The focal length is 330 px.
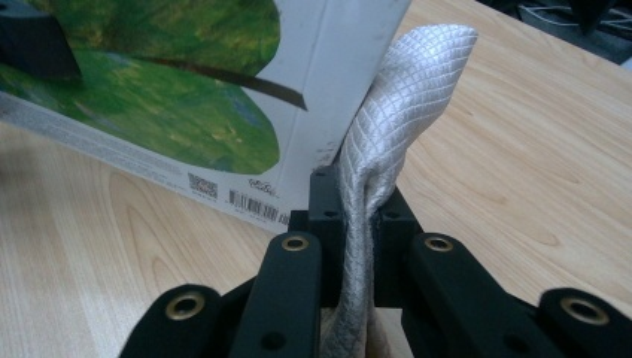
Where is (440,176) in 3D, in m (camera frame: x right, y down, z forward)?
(0.098, -0.001, 0.254)

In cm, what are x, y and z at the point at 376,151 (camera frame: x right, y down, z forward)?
(1.5, -0.7, 8.2)

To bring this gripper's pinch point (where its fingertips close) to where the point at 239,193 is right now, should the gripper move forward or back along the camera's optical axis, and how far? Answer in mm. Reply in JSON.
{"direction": "forward", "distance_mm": 36}

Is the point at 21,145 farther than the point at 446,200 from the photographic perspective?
Yes

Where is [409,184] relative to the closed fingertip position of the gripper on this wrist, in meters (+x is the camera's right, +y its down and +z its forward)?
(0.063, -0.002, 0.137)

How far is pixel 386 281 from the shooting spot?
0.081 m

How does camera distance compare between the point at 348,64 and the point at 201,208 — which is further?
the point at 201,208

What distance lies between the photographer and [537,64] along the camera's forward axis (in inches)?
13.52

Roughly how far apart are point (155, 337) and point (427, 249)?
54 mm

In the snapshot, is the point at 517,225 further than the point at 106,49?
Yes

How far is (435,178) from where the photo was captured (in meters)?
0.252

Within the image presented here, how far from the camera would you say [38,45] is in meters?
0.098

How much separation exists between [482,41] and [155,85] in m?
0.381

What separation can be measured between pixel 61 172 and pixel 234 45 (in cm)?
24.6

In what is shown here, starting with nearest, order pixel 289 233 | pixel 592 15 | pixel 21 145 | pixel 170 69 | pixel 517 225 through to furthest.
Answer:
pixel 289 233 < pixel 170 69 < pixel 517 225 < pixel 21 145 < pixel 592 15

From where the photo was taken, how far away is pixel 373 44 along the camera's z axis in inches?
3.18

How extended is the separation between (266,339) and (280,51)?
69 mm

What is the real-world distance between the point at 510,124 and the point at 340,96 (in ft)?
0.847

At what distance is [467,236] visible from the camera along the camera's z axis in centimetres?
22.3

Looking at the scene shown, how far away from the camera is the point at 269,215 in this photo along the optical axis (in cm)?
15.6

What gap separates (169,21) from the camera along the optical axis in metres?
0.087

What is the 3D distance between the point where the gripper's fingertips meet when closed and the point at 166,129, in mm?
73

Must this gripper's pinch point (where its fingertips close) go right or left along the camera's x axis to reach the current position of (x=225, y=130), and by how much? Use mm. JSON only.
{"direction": "left", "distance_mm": 41}

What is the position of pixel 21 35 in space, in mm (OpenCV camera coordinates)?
(-86, -42, 95)

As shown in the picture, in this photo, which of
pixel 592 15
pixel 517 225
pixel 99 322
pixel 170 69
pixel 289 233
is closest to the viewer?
pixel 289 233

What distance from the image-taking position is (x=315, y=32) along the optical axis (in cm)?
8.0

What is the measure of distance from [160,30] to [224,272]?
6.13 inches
